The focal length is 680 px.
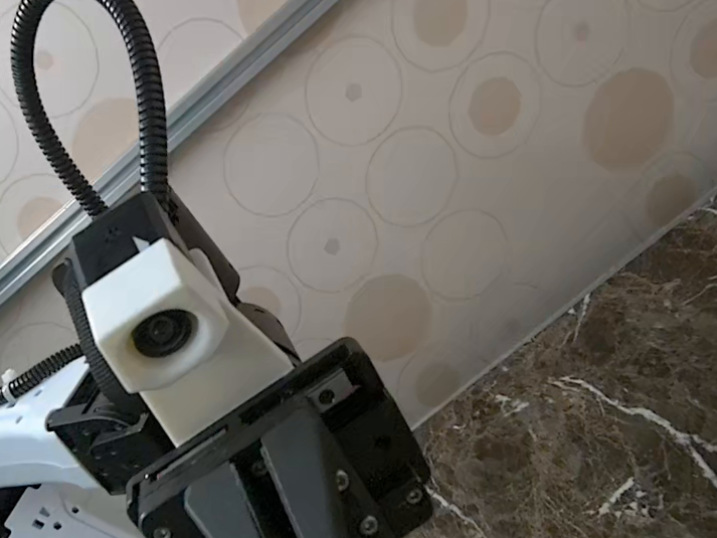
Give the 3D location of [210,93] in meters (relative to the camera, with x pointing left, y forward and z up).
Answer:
(0.150, 0.662, 0.163)

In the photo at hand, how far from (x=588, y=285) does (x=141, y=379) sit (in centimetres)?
75.5

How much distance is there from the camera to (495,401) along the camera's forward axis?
0.75 meters

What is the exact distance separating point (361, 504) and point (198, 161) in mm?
545

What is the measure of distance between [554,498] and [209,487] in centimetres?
47.5

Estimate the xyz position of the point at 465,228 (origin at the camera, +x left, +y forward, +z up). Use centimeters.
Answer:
(-11.5, 80.5, 4.1)

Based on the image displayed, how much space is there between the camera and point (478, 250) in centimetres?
81.8

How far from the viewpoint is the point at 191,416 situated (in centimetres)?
23.2

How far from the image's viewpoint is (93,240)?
0.624ft

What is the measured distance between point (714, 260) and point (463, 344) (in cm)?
26.9

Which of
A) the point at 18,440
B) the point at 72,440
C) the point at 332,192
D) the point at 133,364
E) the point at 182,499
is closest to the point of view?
the point at 133,364

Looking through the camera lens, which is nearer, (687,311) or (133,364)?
(133,364)

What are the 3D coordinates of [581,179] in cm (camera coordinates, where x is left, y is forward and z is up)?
(-24.5, 82.2, 9.3)

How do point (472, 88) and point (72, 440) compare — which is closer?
point (72, 440)

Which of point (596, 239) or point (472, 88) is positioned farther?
point (596, 239)

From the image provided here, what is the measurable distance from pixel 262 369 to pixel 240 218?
0.51 metres

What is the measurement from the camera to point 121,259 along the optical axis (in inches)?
7.30

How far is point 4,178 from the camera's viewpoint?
2.153 ft

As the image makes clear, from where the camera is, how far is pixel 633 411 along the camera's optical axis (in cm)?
64.3

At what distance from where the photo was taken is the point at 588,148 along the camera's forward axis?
0.81 metres

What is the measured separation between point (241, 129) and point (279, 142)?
0.138 feet

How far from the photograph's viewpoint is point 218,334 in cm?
19.7

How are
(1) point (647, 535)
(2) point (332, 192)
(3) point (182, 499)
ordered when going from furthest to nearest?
(2) point (332, 192), (1) point (647, 535), (3) point (182, 499)
